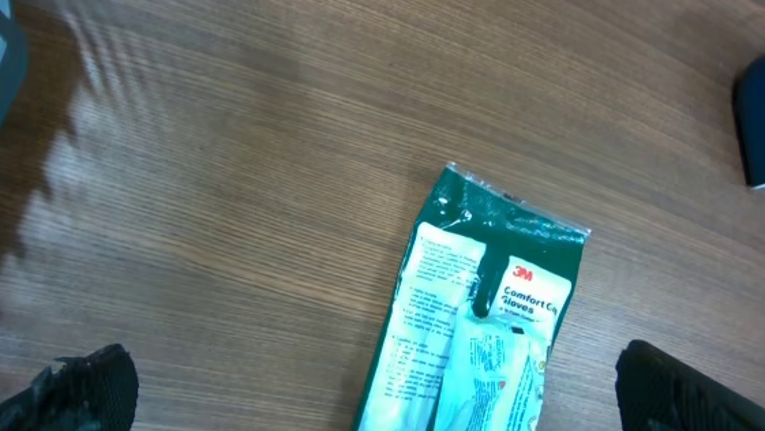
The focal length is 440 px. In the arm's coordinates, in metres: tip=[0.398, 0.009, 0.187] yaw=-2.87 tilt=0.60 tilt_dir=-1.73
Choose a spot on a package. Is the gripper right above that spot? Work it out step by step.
Package: pixel (492, 253)
Going straight down, the gripper lands at: (301, 287)
Error right in the picture ~ 0.132 m
Error up in the picture ~ 0.024 m
Picture right, in the arm's axes = (cos(yaw), sin(yaw)) = (cos(-2.87), sin(-2.87)) = (-0.963, -0.268)
Picture up, in the arm's axes = (-sin(yaw), cos(yaw)) = (0.268, -0.963)
Move = error right * picture right + error up * picture up = 0.132 * (-0.963, -0.268) + 0.024 * (0.268, -0.963) = (-0.121, -0.058) m
New position = tip + move = (0.398, 0.009) + (-0.121, -0.058) = (0.277, -0.049) m
Distance to move = sqrt((-0.121)**2 + (-0.058)**2) = 0.134 m
Lined up (within 0.02 m)? 0.134 >= 0.02, so no
